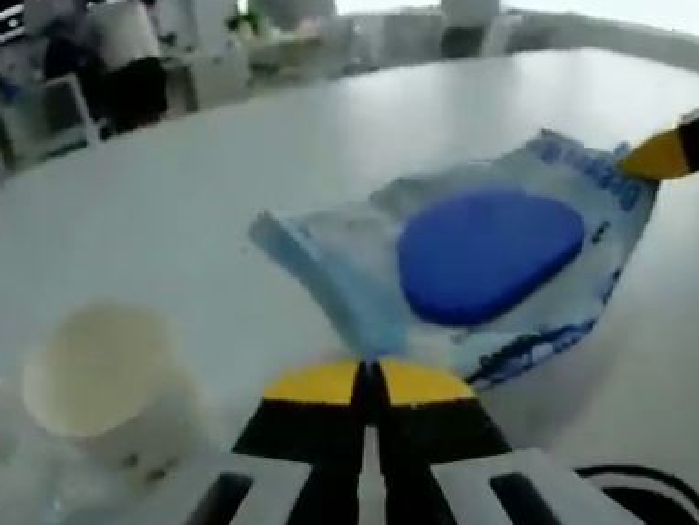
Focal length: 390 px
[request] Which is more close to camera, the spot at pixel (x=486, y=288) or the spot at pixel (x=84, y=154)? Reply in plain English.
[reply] Between the spot at pixel (x=486, y=288) and the spot at pixel (x=84, y=154), the one that comes first in depth is the spot at pixel (x=486, y=288).
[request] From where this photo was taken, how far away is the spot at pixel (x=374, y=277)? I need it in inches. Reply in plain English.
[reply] The camera sees the spot at pixel (x=374, y=277) at a depth of 6.3 inches.
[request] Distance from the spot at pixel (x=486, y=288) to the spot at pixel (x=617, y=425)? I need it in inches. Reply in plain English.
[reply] The actual distance between the spot at pixel (x=617, y=425) and the spot at pixel (x=486, y=288) is close to 4.2 inches.
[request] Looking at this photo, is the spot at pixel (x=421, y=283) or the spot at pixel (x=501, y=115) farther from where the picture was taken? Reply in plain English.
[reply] Comparing the spot at pixel (x=501, y=115) and the spot at pixel (x=421, y=283), the more distant object is the spot at pixel (x=501, y=115).
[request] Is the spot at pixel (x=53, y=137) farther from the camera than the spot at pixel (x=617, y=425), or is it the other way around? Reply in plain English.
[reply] Between the spot at pixel (x=53, y=137) and the spot at pixel (x=617, y=425), the object deeper in the scene is the spot at pixel (x=53, y=137).
